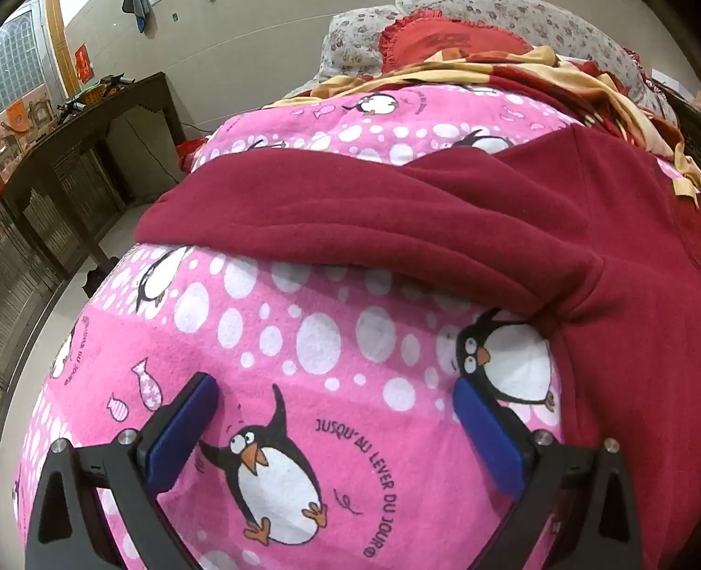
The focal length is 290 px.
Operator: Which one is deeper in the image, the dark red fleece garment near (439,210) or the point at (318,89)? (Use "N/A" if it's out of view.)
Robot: point at (318,89)
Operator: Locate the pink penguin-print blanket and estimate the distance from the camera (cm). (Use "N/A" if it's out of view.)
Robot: (300,349), 10.8 centimetres
